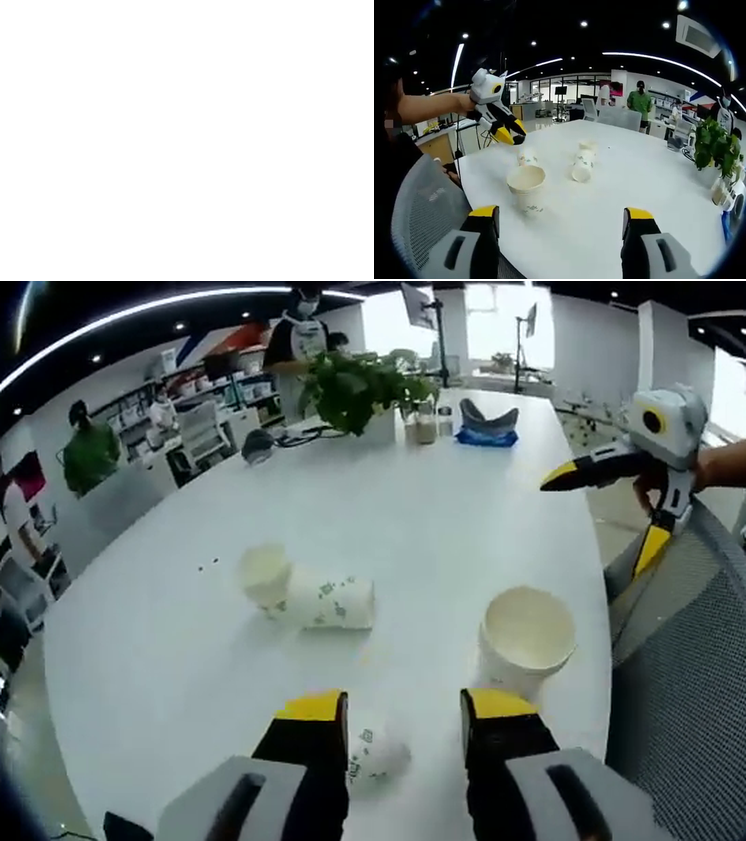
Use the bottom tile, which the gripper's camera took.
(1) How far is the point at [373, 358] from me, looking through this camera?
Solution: Roughly 64.7 centimetres.
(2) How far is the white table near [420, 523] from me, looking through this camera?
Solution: Roughly 46.0 centimetres.
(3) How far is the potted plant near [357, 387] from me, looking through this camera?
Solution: Roughly 61.8 centimetres.
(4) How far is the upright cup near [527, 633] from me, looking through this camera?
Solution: Roughly 18.2 centimetres.
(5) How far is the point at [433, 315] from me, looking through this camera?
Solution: Roughly 165.9 centimetres.
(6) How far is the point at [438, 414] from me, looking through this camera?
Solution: Roughly 77.7 centimetres.
